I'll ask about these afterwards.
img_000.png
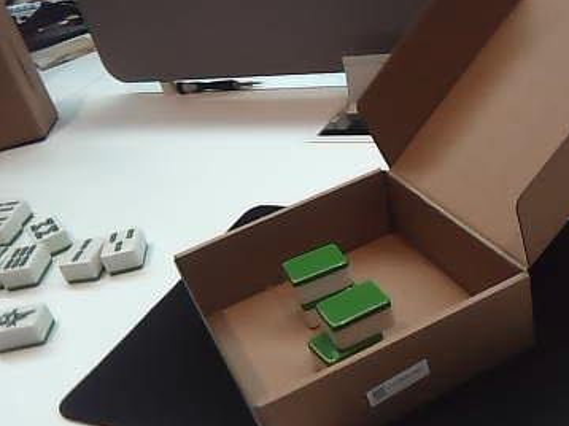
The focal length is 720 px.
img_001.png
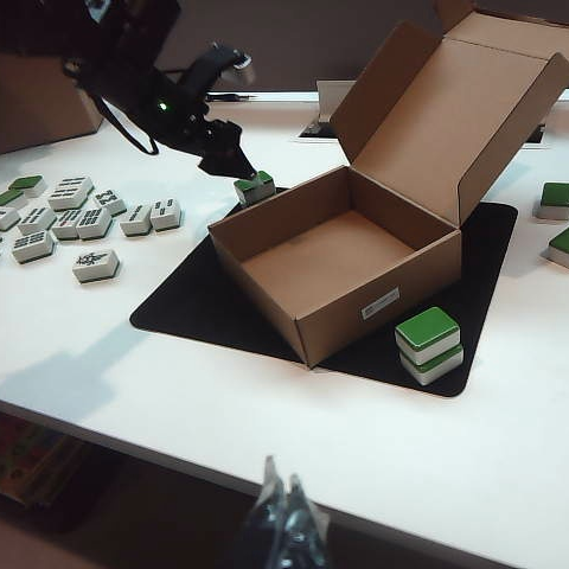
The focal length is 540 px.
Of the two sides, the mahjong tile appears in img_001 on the left.
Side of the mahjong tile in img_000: left.
